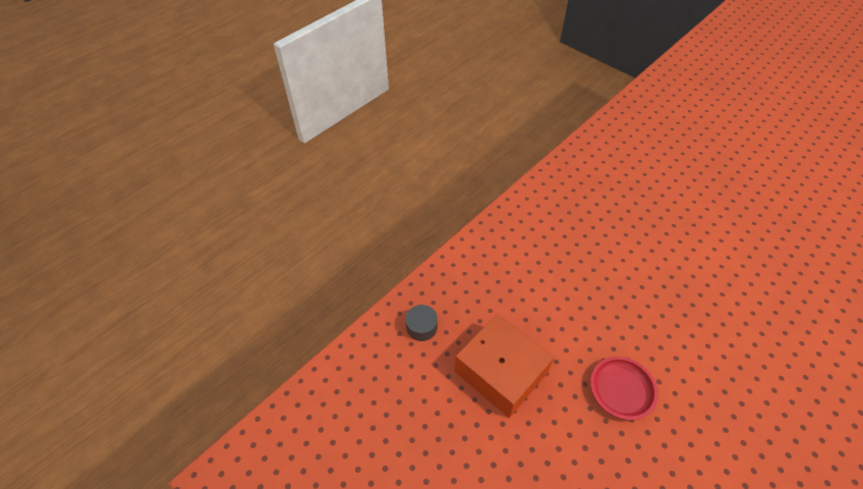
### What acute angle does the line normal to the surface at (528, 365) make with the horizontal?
90 degrees

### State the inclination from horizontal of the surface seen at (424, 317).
0 degrees

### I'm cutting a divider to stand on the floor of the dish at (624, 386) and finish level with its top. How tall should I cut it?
0.8 cm

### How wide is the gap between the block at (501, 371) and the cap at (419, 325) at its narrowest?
3.9 cm

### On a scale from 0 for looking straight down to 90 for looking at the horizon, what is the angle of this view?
37 degrees

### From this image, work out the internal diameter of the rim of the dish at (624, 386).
5.3 cm

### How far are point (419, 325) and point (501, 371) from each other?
9.1 cm

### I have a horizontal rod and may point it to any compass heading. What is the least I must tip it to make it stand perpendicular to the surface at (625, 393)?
90 degrees

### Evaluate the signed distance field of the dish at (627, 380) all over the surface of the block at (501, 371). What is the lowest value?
3.7 cm

